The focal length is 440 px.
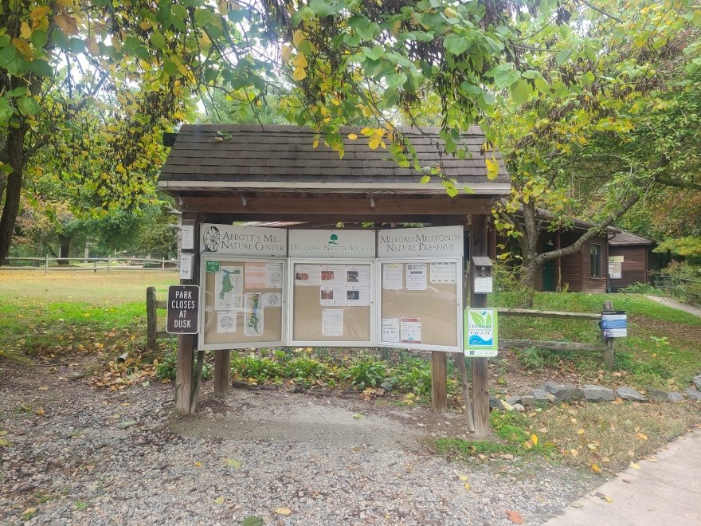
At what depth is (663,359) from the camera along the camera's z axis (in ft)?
28.4

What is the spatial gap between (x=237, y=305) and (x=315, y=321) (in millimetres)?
911

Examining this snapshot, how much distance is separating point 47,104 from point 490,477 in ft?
26.0

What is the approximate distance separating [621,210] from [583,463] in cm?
805

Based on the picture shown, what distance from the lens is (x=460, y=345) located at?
4797 millimetres

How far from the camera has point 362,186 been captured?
15.0ft

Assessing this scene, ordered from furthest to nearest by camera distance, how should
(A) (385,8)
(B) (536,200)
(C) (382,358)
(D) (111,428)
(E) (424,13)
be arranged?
(B) (536,200) → (C) (382,358) → (D) (111,428) → (A) (385,8) → (E) (424,13)

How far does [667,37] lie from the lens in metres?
6.43

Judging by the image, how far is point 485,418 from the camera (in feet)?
15.5

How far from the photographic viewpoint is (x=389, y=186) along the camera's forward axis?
4.57 m

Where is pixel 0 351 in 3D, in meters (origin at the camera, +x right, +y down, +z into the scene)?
(-5.74, 1.44, 7.28)

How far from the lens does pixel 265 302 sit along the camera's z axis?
17.2 feet

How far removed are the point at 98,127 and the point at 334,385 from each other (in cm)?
720

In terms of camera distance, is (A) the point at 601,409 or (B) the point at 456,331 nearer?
(B) the point at 456,331

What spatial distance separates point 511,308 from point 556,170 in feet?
11.9

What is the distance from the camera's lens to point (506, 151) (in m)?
9.30

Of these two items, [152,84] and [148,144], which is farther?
[148,144]

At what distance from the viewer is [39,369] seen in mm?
6875

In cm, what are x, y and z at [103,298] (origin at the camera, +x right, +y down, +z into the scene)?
(-871, 125, 1563)

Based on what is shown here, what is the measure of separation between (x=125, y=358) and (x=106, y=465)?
3.75m

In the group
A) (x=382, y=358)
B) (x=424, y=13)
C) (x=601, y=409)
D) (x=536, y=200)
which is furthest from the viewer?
(x=536, y=200)

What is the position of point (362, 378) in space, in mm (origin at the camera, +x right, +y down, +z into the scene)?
(180, 1679, 6473)

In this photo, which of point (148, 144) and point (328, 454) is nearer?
point (328, 454)
